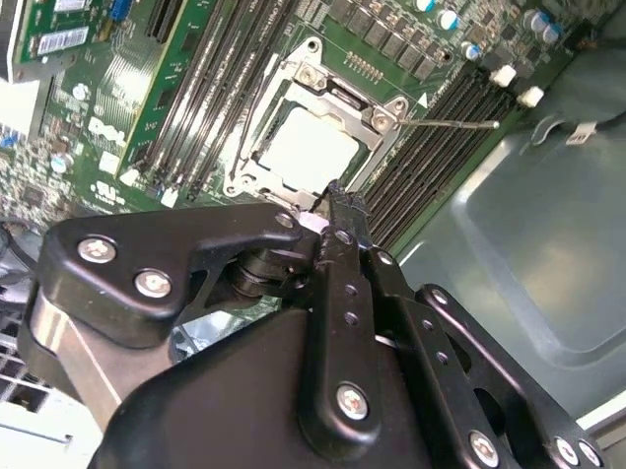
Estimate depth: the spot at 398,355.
roughly 0.089 meters
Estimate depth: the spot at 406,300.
roughly 0.101 meters
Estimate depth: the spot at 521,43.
roughly 0.197 meters
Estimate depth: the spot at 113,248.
roughly 0.071 meters
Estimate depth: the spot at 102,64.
roughly 0.197 meters
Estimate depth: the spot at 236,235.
roughly 0.095 meters
